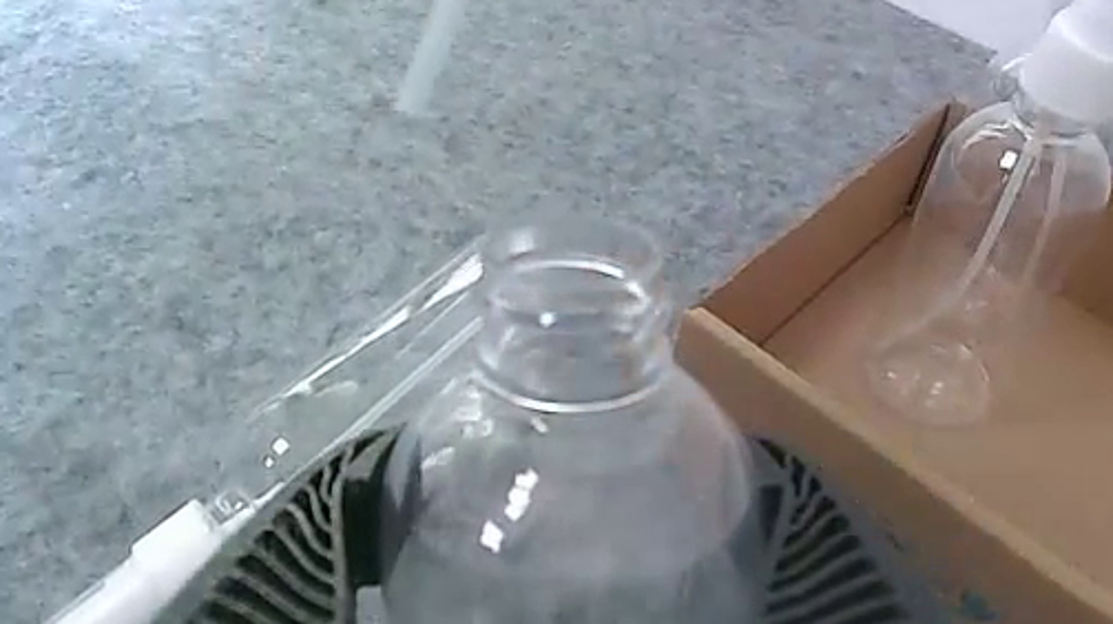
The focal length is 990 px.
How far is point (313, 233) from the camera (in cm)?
34.1
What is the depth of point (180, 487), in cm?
26.9
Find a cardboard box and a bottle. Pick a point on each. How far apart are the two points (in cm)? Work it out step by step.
Cardboard box: pixel (1094, 529), depth ≈ 29.9 cm
Bottle: pixel (571, 545), depth ≈ 10.8 cm
Difference in the image plane ≈ 15.9 cm
Depth difference = 29.9 - 10.8 = 19.1 cm
Distance = √(difference in the image plane² + depth difference²) = √(15.9² + 19.1²) = 24.9 cm
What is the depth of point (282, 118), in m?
0.382
